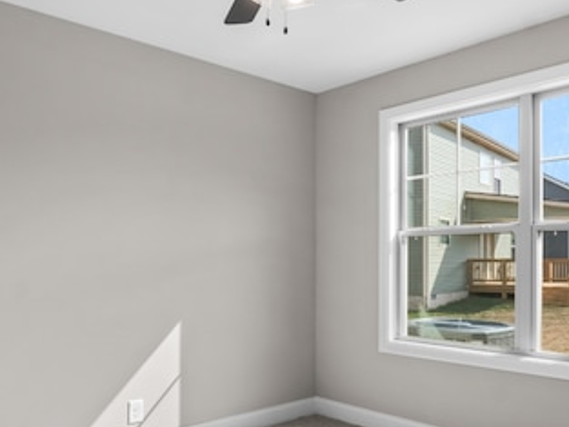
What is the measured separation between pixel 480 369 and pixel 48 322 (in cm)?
252

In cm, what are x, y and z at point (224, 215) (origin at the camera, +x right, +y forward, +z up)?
(-41, 396, -2)

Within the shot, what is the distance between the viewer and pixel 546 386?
3096 millimetres

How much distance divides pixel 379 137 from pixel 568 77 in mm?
1295

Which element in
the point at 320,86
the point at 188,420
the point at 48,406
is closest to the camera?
the point at 48,406

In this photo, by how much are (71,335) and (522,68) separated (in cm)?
296

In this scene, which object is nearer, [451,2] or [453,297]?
[451,2]

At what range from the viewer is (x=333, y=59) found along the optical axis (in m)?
3.88

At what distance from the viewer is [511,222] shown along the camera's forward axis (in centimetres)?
348

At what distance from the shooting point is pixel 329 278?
439cm

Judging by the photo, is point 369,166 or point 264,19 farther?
point 369,166

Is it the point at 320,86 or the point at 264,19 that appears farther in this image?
the point at 320,86

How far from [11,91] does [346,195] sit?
230 centimetres

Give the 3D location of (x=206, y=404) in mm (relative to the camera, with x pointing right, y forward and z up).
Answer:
(-523, 3740, -1283)

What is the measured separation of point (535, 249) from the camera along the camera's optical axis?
3352 mm

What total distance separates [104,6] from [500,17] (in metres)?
2.11

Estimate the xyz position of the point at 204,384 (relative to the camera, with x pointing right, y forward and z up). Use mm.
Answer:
(-533, 3741, -1145)

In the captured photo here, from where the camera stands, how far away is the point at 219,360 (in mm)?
3844

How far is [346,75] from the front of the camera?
13.8 ft

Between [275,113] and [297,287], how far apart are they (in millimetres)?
1309

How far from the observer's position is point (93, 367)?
10.6 feet

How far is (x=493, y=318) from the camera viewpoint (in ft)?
11.7

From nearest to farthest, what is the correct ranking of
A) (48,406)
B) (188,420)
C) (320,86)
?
1. (48,406)
2. (188,420)
3. (320,86)
